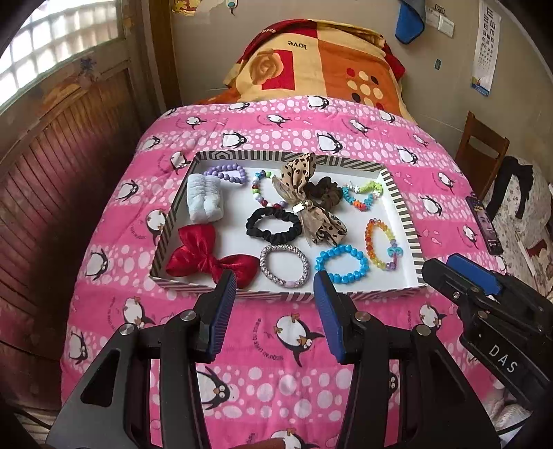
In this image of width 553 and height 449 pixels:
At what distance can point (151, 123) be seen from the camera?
59.0 centimetres

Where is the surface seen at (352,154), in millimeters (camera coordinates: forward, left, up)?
(396, -160, 146)

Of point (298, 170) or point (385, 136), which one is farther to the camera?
point (385, 136)

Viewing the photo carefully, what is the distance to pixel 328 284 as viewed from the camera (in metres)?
0.103

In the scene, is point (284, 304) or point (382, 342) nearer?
point (382, 342)

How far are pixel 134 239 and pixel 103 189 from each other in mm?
314

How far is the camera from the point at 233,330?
8.22 inches

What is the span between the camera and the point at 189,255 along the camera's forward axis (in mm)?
234

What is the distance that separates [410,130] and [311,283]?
50.8 centimetres

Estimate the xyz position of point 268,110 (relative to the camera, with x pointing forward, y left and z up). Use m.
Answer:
(0.450, 0.012, 0.272)

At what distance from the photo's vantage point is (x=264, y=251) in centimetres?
25.7

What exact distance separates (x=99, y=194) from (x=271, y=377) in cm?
55.2

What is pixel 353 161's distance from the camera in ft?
1.093

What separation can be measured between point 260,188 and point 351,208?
14.4cm

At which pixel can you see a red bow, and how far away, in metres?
(207, 257), 0.230 metres

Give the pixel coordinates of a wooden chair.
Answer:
(484, 152)

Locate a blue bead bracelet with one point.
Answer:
[341, 263]

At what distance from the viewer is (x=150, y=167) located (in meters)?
0.341

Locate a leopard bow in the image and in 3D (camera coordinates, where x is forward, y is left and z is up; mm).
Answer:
(304, 200), at (282, -41, 35)

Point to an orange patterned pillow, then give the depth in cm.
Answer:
(321, 65), 46.4 cm

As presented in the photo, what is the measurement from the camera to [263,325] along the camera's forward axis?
214 mm

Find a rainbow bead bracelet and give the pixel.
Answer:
(380, 243)

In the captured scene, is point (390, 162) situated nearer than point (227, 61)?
Yes
